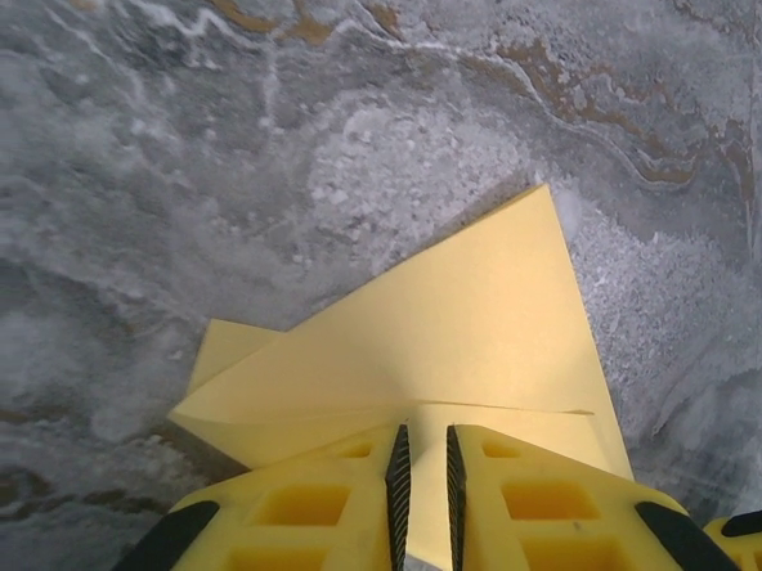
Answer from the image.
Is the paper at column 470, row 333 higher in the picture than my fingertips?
yes
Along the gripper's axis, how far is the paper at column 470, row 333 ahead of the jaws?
1.9 cm
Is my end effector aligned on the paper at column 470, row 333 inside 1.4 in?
yes
